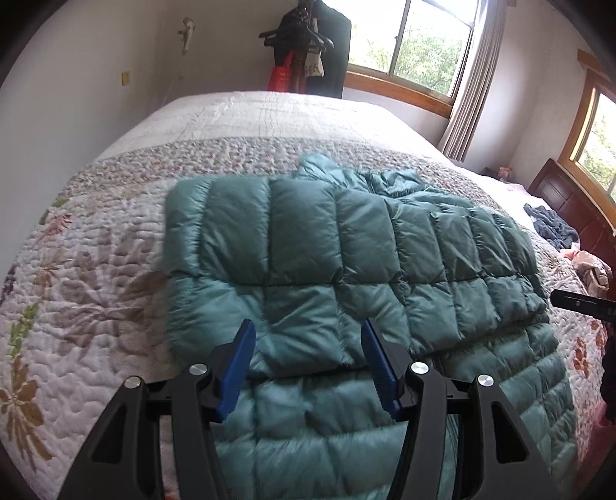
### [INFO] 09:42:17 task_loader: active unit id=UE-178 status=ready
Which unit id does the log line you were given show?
The log line shows unit id UE-178.

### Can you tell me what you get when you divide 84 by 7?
You get 12.

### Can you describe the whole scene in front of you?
A teal quilted puffer jacket lies on a bed with a floral cover, with my gripper's two blue-tipped fingers in front of it. Behind the bed are pale walls, windows with greenery outside, and some clothes hanging on a stand. Part of another dark gripper shows at the right edge.

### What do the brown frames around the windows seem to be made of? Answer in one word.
Wood

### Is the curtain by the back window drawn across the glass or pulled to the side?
The curtain is pulled to the side.

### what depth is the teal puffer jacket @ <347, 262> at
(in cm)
approximately 16.8 cm

